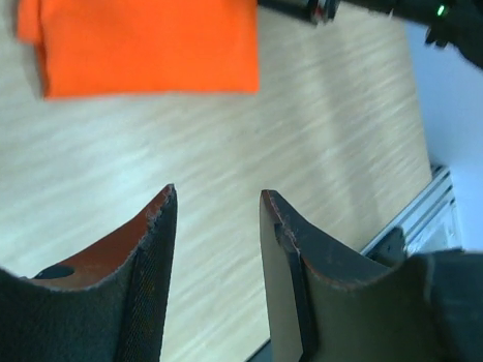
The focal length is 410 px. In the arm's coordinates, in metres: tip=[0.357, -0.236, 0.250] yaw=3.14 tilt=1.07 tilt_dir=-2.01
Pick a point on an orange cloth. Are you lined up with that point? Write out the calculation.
Orange cloth: pixel (132, 6)
Spot straight below the gripper: (47, 173)
Error right in the image ≈ 0.064 m
Error up in the image ≈ 0.148 m
Image right, in the arm's axes = (cos(yaw), sin(yaw)) = (cos(3.14), sin(3.14)) = (-1.000, 0.002)
Image up, in the arm's axes = (-sin(yaw), cos(yaw)) = (-0.002, -1.000)
Move = error right · image right + error up · image up = 0.064 · (-1.000, 0.002) + 0.148 · (-0.002, -1.000) = (-0.064, -0.148) m
New position = tip + move = (0.357, -0.236) + (-0.064, -0.148) = (0.293, -0.384) m
Distance to move = √((-0.064)² + (-0.148)²) = 0.161 m
Lined up (within 0.02 m)? 0.161 ≥ 0.02, so no
